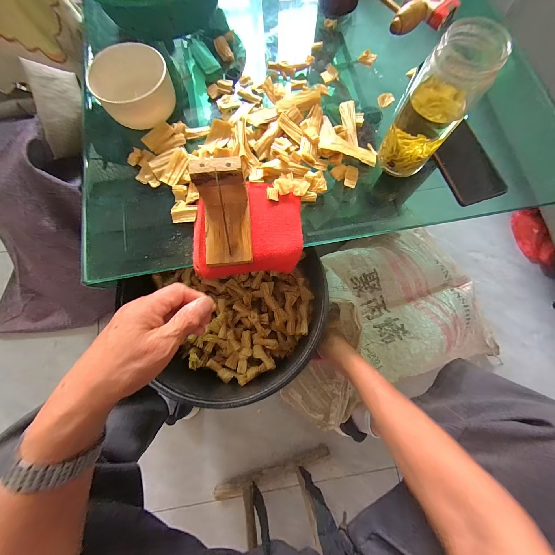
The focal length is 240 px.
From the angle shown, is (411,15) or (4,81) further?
(4,81)

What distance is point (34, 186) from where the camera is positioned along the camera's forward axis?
1.449 feet

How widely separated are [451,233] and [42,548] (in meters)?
1.08

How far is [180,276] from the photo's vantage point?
44.3cm

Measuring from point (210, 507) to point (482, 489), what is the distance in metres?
0.66

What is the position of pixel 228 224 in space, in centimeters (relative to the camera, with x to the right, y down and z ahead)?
(-6.6, -7.1, 32.0)

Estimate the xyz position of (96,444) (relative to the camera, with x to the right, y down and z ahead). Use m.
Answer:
(-0.157, 0.145, 0.208)

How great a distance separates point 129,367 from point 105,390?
0.83 inches

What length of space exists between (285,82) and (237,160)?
24.9 centimetres

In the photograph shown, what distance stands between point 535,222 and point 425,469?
90.2 cm

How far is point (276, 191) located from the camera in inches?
13.44

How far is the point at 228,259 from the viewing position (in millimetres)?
312

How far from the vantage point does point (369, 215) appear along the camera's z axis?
2.143 ft

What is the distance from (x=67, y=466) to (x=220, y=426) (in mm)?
566

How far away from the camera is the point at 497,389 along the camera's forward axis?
0.36m

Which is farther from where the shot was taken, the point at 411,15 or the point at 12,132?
the point at 12,132

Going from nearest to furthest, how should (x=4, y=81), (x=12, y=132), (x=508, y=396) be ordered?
(x=508, y=396)
(x=12, y=132)
(x=4, y=81)

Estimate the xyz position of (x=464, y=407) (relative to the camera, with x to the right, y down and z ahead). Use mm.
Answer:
(272, 189, 347)

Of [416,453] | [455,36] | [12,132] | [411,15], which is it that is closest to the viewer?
[455,36]

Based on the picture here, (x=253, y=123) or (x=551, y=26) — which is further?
(x=551, y=26)

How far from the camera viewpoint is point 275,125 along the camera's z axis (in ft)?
1.19

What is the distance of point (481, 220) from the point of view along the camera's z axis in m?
0.78

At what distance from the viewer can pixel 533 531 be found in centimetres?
20.6
